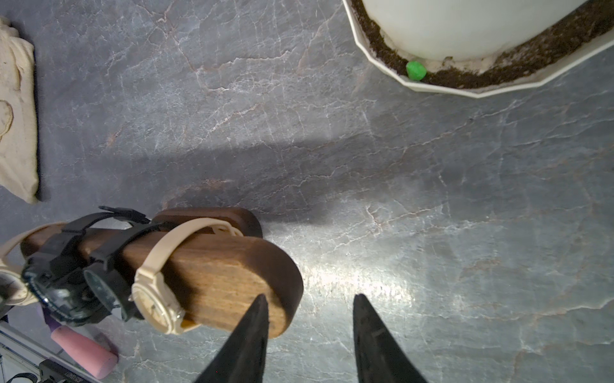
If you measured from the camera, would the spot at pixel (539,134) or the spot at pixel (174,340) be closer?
spot at pixel (539,134)
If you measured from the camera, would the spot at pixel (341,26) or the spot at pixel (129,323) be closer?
spot at pixel (341,26)
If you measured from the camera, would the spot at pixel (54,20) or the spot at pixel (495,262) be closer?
spot at pixel (495,262)
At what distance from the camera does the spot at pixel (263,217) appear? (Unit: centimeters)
19.8
